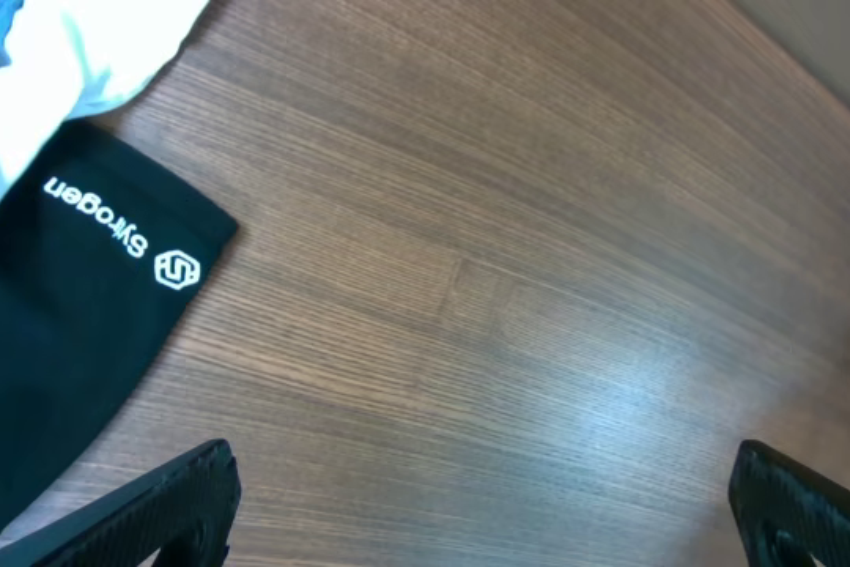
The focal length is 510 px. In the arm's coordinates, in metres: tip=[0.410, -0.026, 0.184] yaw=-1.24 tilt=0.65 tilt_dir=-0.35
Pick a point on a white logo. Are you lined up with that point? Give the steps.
White logo: pixel (178, 268)
Going straight down, the gripper lands at: (328, 356)
Gap right in the picture ≈ -0.069 m
Gap up in the picture ≈ 0.044 m
Picture right, in the arm's axes = (cos(yaw), sin(yaw)) = (cos(-1.24), sin(-1.24)) = (0.325, -0.946)
Picture up, in the arm's axes = (-sin(yaw), cos(yaw)) = (0.946, 0.325)
Move = gap right * picture right + gap up * picture up = -0.069 * (0.325, -0.946) + 0.044 * (0.946, 0.325) = (0.019, 0.080) m
Goal = tip + move = (0.410, -0.026) + (0.019, 0.080) = (0.429, 0.054) m
Distance to move = sqrt(0.019^2 + 0.080^2) = 0.082 m
Lined up (within 0.02 m)? 0.082 >= 0.02, so no
